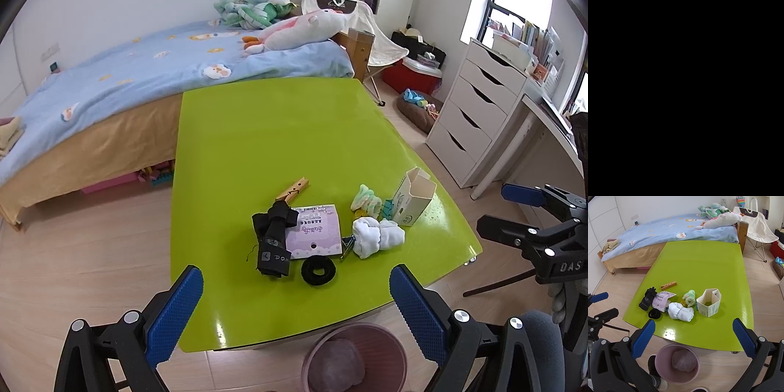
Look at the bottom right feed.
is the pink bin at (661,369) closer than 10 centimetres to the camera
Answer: no
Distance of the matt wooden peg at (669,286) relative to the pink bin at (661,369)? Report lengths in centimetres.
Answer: Straight line: 40.9 centimetres.
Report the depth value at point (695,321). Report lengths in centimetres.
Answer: It's roughly 25.2 centimetres from the lens.
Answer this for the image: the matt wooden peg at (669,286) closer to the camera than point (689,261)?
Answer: yes
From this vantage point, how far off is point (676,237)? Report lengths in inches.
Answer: Roughly 22.9 inches from the viewpoint.
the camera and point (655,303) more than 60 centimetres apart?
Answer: no
